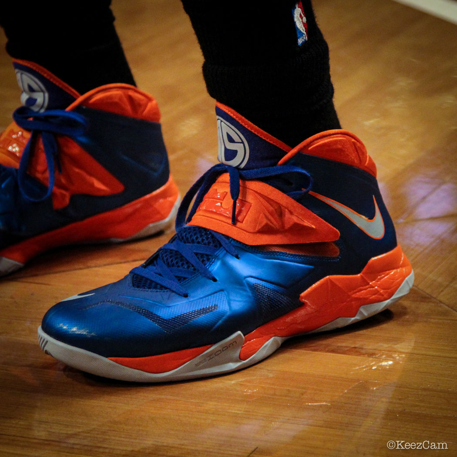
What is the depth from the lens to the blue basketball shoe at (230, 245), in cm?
161.5
